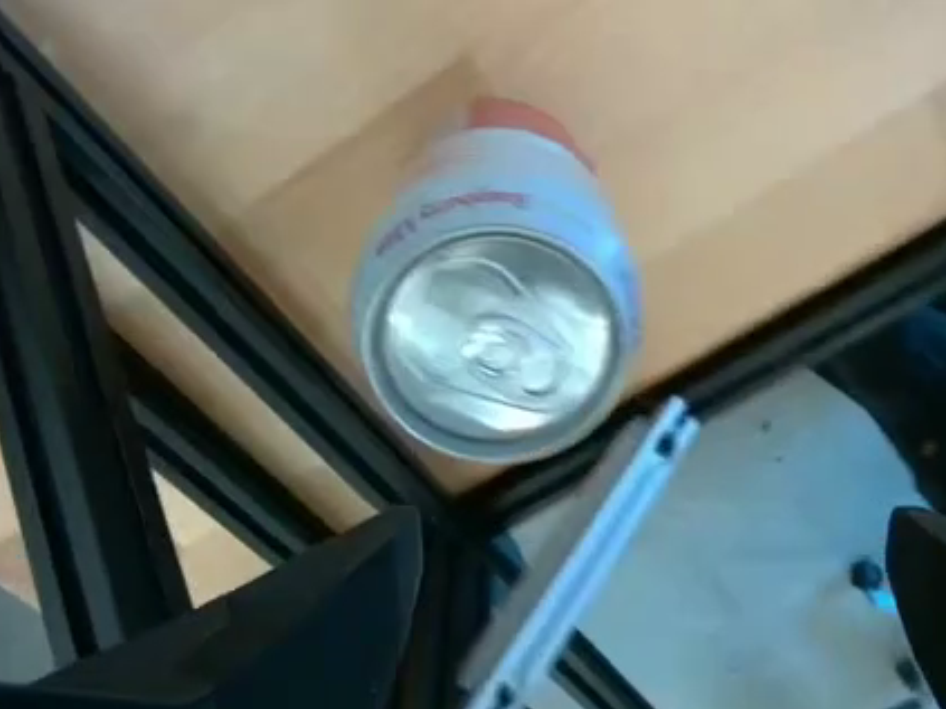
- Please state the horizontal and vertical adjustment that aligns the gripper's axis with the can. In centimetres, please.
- left by 2.8cm, up by 2.9cm
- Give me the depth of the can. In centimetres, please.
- 15.1cm
